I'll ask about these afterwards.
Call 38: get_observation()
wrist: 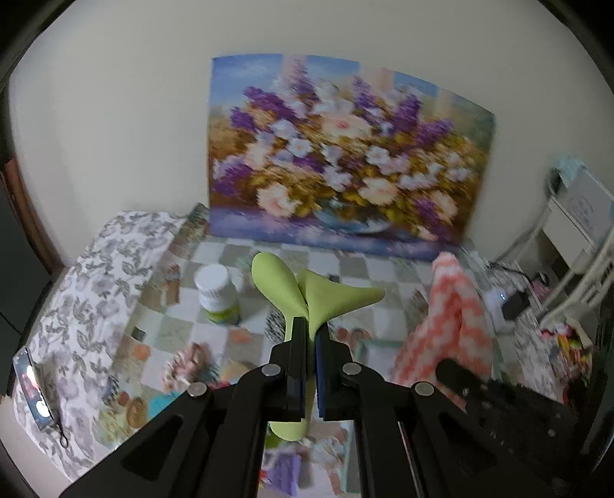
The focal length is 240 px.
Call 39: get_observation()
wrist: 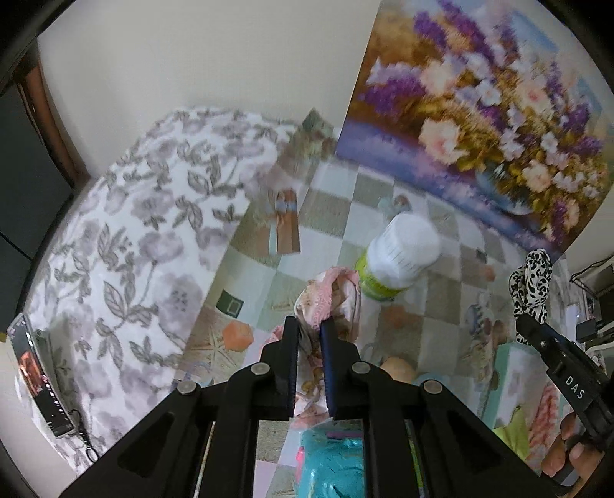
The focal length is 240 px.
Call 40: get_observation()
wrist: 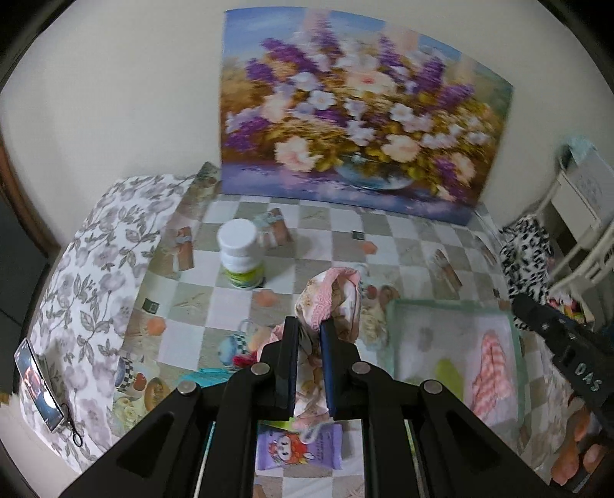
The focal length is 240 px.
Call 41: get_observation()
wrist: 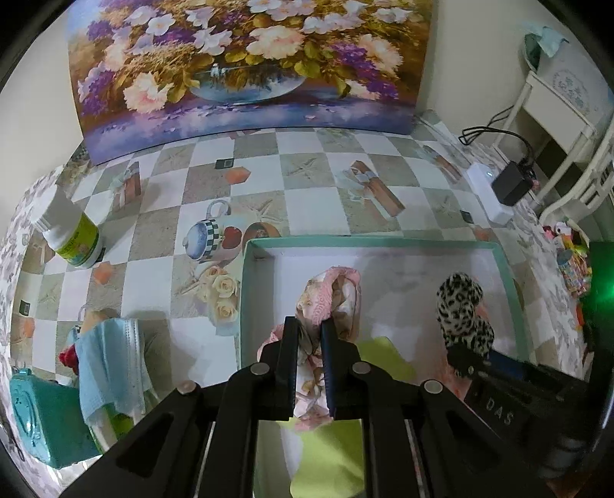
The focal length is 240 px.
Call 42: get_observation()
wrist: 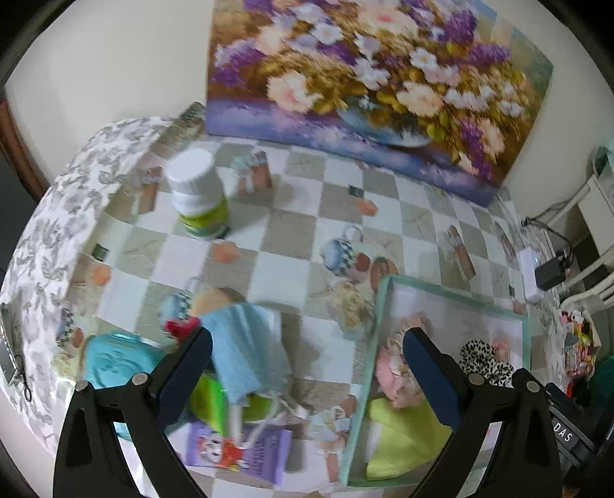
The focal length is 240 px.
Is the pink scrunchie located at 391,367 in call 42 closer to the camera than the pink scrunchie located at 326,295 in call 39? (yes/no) No
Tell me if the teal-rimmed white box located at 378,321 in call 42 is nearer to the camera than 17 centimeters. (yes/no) No
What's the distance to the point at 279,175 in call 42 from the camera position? Around 34 centimeters
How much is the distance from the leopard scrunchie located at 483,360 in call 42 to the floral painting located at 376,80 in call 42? Around 42 centimeters
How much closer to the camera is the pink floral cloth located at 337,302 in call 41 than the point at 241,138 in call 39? 21 centimeters
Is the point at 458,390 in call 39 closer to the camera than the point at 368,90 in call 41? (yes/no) Yes
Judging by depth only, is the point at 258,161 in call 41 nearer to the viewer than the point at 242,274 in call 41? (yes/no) No
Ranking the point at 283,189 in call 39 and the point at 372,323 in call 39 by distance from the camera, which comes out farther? The point at 283,189 in call 39
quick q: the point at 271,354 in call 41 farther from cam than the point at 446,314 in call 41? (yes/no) No
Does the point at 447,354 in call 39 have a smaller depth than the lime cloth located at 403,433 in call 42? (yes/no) No
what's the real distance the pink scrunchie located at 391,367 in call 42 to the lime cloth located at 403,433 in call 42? Around 7 centimeters
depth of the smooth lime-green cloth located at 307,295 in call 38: Around 13 centimeters
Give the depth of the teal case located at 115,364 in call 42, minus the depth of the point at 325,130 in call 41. -21 centimeters
